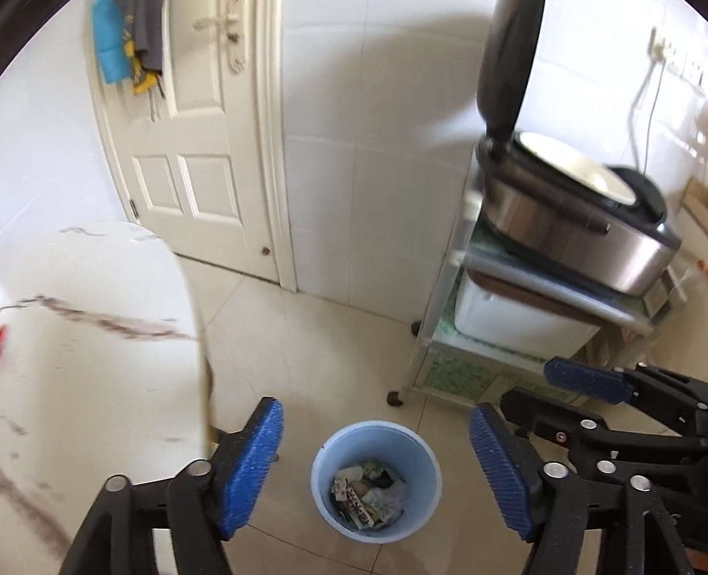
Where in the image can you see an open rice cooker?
(568, 221)

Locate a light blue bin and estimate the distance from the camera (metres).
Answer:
(323, 459), 0.525 metres

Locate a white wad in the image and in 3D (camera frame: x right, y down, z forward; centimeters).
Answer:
(369, 492), at (2.9, 47.2, 63.2)

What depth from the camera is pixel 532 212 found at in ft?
1.145

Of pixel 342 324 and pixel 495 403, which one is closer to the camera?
pixel 495 403

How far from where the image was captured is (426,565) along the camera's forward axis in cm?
52.7

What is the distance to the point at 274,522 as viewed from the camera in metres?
0.600

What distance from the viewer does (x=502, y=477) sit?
72 millimetres

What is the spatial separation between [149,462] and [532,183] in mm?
433

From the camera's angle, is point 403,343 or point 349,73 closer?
point 349,73

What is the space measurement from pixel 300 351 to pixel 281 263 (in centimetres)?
28.8

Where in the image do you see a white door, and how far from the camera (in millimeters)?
[195, 170], 892 millimeters

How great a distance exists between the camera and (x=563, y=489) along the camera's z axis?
0.054 metres

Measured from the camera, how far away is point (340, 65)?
1.793ft

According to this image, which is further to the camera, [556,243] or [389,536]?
[389,536]

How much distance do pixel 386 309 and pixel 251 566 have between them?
0.842 m

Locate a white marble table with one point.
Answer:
(67, 349)

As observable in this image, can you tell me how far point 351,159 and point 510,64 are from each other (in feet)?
1.590

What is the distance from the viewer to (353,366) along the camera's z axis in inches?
36.36

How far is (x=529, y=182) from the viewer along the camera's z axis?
327 millimetres

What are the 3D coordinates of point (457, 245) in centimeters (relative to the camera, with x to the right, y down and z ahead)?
(14.2, -6.0, 42.8)

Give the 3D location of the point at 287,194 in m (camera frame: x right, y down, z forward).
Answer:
(-0.183, -0.255, 0.837)
